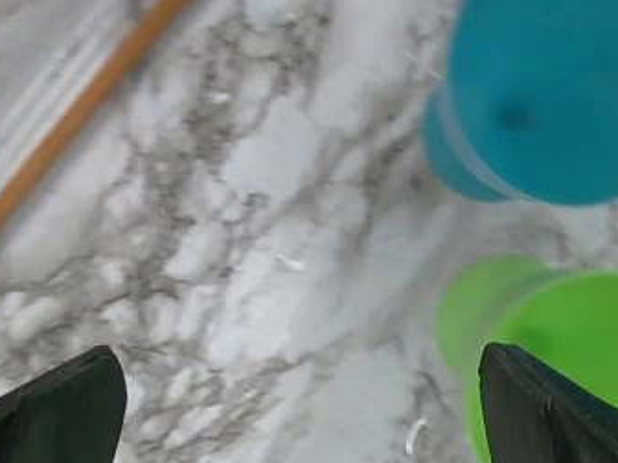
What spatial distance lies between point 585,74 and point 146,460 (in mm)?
301

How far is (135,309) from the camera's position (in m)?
0.400

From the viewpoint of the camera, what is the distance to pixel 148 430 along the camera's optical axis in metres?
0.401

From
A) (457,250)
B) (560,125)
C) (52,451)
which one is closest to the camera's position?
(52,451)

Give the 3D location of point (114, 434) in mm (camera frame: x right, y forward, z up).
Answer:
(-39, 143, -41)

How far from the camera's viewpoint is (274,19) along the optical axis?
390 mm

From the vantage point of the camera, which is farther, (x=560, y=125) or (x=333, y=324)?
(x=333, y=324)

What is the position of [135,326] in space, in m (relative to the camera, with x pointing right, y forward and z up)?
(-0.096, 0.400, -0.053)

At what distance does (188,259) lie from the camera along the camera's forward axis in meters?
0.397

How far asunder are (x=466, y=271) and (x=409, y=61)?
4.50 inches

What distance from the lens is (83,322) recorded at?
40.3 centimetres

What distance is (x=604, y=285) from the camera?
0.219 metres

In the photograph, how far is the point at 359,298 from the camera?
388 mm

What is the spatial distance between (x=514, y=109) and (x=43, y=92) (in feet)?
0.825

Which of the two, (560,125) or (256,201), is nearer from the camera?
(560,125)

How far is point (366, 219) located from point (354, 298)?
4.3 cm

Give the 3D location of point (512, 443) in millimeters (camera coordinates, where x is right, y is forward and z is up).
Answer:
(36, 123, -37)

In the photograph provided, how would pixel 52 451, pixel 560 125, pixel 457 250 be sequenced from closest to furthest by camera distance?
pixel 52 451
pixel 560 125
pixel 457 250

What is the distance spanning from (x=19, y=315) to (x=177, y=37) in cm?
17.7

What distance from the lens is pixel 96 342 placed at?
403 millimetres

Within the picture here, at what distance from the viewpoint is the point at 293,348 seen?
39.2 centimetres

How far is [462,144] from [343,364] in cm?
19.2

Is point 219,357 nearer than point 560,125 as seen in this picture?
No
